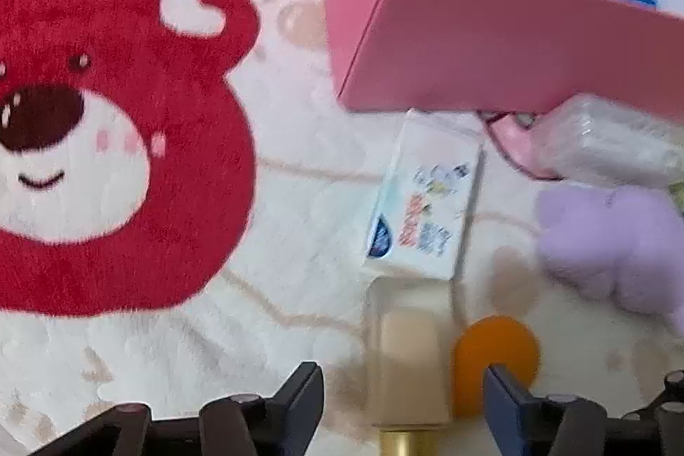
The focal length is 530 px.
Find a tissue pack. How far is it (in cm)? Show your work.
Position in the image: (429, 203)
Edge pixels: (380, 190), (468, 209)
Size in the image = √((468 − 380)² + (209 − 190)²) = 90 px
Actual size ≈ 4.3 cm
Distance = focal length × actual size / size in the image = 530 × 4.3 / 90 = 25.3 cm
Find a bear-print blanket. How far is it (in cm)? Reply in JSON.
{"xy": [65, 136], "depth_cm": 20.9}
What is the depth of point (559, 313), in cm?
26.5
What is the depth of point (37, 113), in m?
0.206
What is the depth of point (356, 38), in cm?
21.3
